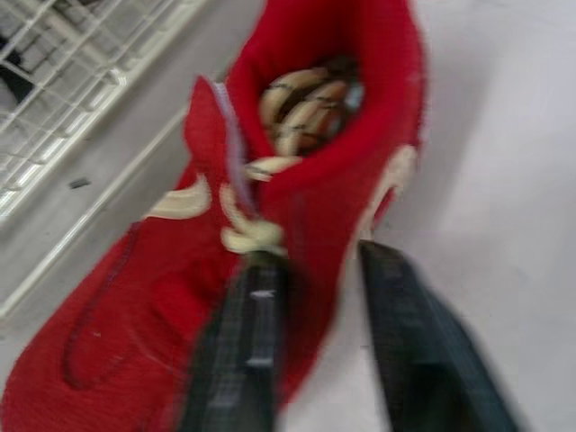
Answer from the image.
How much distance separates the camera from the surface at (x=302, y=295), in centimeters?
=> 8.5
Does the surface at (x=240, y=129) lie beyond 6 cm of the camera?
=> yes
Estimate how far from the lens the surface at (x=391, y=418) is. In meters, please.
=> 0.070
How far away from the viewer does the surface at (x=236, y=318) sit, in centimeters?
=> 6.8
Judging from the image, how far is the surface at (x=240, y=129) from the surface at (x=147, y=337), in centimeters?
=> 6.4
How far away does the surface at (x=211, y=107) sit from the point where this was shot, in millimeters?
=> 91
